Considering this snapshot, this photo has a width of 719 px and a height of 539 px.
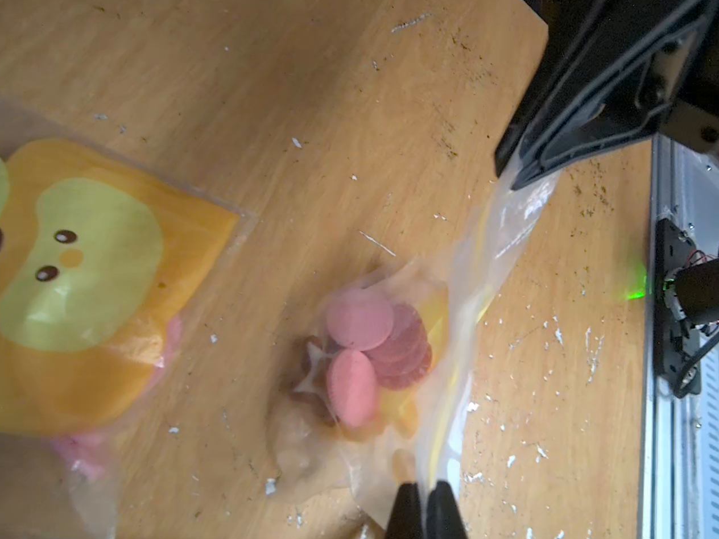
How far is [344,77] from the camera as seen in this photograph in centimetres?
31.8

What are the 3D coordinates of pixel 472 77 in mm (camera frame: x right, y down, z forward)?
(116, -182, 381)

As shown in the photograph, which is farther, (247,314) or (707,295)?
(707,295)

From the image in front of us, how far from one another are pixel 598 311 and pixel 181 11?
1.367ft

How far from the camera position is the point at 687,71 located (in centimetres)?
13.1

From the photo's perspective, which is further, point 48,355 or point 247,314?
point 247,314

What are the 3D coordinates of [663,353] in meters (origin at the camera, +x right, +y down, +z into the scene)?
(0.325, 0.084, 0.362)

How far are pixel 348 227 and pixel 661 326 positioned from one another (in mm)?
364

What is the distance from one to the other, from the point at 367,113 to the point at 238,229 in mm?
140

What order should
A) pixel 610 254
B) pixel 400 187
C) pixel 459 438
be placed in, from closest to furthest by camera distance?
pixel 459 438, pixel 400 187, pixel 610 254

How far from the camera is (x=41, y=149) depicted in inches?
8.74

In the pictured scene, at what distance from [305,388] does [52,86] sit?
206mm

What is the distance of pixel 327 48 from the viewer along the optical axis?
0.32m

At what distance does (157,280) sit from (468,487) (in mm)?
228

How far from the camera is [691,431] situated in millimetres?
355

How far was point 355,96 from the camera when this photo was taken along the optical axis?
31.6 centimetres

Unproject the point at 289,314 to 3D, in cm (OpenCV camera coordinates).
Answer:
(-4.1, 2.7, 24.6)

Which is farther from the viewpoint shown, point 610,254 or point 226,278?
point 610,254

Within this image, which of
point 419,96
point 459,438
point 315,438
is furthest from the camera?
point 419,96

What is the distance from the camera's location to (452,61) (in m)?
0.38

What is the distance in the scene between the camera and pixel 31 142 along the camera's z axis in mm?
225

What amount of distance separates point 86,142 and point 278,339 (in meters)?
0.14

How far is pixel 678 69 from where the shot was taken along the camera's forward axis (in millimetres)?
127
